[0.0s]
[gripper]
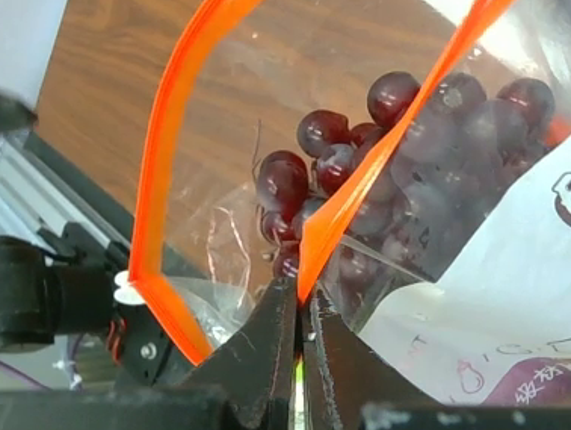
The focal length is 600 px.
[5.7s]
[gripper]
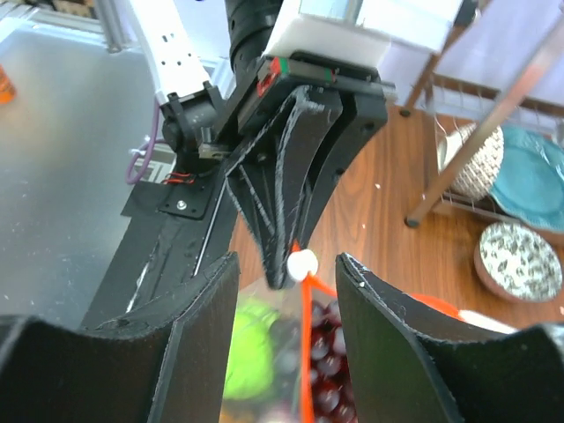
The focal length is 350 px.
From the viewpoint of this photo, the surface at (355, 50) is 151 millimetres away.
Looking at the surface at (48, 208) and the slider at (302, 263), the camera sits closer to the slider at (302, 263).
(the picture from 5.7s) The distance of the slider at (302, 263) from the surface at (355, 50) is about 109 millimetres.
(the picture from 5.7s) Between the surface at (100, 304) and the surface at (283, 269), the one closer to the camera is the surface at (283, 269).
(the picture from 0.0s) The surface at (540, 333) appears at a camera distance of 143 millimetres.
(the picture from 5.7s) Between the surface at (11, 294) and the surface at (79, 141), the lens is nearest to the surface at (11, 294).
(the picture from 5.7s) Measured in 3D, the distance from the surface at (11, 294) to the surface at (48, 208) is 129 millimetres.
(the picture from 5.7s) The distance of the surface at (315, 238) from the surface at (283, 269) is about 318 millimetres.
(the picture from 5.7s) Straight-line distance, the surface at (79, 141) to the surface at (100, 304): 290 millimetres.
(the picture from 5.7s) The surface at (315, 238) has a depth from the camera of 520 millimetres.
